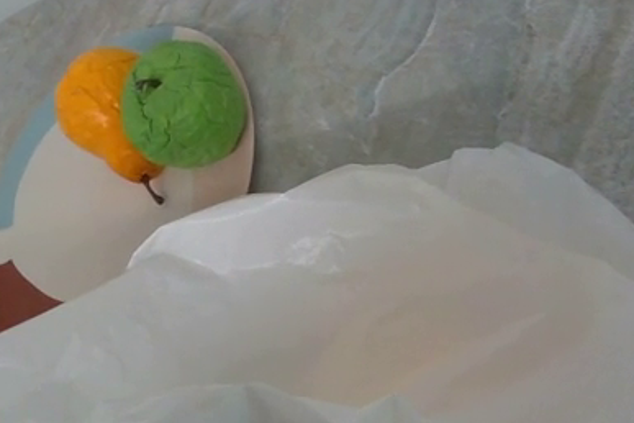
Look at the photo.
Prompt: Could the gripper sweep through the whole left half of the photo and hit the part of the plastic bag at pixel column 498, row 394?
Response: no

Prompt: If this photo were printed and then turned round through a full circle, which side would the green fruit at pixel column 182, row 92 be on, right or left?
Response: left

